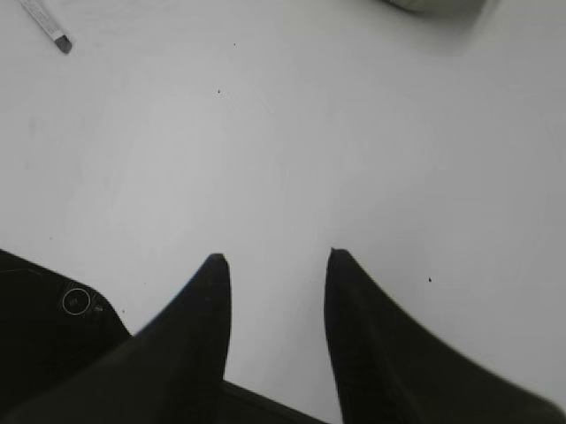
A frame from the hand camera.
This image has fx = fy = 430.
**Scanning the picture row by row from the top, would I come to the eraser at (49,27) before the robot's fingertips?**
Yes.

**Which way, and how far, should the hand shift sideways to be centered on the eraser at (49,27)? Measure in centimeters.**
Best guess: 17.8 centimeters to the left.

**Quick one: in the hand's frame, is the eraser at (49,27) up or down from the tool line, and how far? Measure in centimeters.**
Move the gripper 5.1 centimeters up.

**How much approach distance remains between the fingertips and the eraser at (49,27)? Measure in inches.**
Approximately 10.9 inches.

